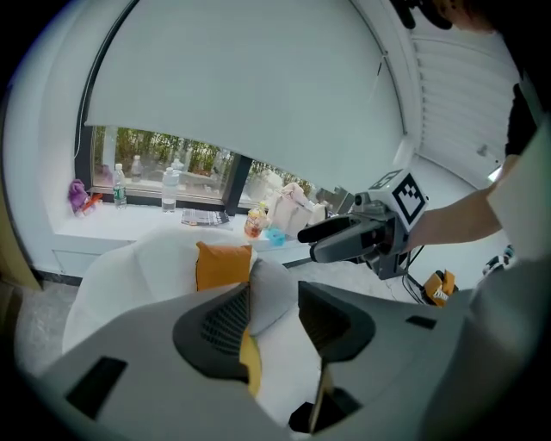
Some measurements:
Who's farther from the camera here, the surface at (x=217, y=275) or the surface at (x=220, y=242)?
surface at (x=220, y=242)
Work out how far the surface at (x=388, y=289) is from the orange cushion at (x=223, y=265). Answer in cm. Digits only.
248.5
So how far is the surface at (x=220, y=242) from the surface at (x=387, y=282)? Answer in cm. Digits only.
270.6
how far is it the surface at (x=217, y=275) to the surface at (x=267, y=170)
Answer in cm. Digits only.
97.2
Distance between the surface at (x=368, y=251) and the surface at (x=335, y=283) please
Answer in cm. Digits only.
148.4
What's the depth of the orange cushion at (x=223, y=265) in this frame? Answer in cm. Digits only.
38.6
